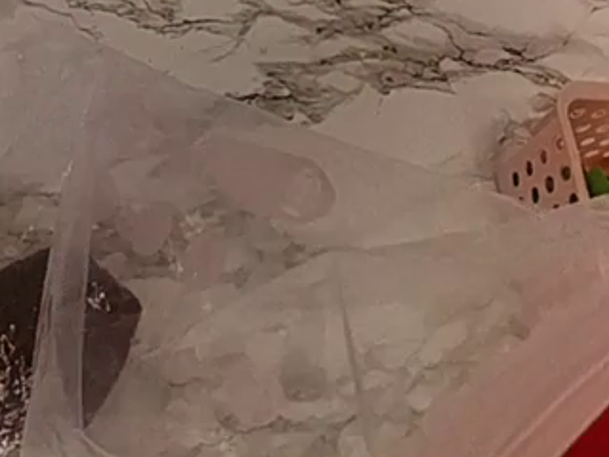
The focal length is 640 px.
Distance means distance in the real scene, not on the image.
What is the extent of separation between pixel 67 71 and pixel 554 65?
11.96 inches

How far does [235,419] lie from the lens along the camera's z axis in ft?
0.952

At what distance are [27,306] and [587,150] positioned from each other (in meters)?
0.310

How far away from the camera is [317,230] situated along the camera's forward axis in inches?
12.85

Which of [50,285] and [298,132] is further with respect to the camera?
[298,132]

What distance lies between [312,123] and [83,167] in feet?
0.402

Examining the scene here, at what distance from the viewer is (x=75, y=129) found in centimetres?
31.2

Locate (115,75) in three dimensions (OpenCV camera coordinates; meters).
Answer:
(-0.101, -0.079, 0.326)

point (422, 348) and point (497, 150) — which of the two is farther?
point (497, 150)

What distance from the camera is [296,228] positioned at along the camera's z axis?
325mm

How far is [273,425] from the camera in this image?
29.2 cm

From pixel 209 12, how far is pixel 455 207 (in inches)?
6.91

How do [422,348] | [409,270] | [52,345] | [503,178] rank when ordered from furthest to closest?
[503,178]
[409,270]
[422,348]
[52,345]

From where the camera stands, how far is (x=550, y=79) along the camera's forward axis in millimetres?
392

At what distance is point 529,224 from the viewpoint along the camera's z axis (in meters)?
0.323

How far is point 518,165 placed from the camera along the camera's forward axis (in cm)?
33.1

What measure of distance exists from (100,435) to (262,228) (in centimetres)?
12.7

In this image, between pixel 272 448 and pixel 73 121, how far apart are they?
18.7cm

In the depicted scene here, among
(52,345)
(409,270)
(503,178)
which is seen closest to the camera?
(52,345)

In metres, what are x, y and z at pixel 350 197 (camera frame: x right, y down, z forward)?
(0.024, -0.016, 0.334)

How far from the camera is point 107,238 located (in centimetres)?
30.1

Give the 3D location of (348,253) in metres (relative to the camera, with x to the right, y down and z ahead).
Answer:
(0.022, 0.012, 0.325)
